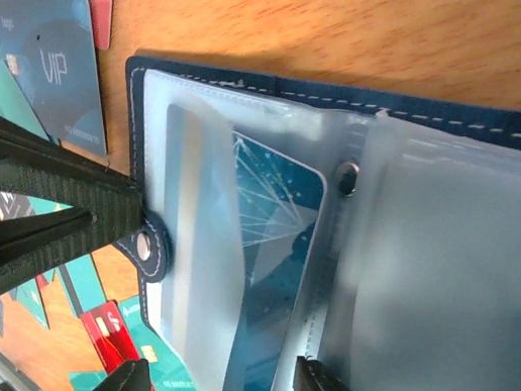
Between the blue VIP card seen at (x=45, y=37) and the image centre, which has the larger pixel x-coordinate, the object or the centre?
The centre.

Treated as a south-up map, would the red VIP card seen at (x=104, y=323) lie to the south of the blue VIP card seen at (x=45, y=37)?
No.

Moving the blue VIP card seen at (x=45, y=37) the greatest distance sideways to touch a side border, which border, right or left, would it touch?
Right.

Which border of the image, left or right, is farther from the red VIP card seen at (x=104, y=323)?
Right.

